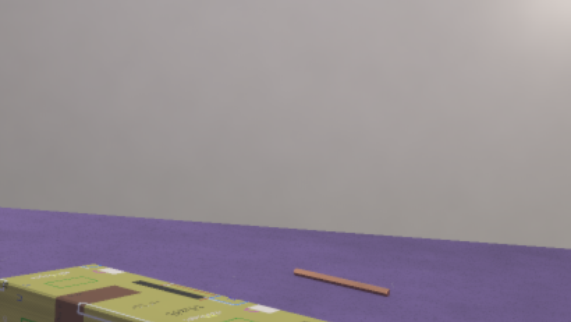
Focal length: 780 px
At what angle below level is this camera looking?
3°
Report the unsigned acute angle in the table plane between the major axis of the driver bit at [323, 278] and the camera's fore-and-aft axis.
54°
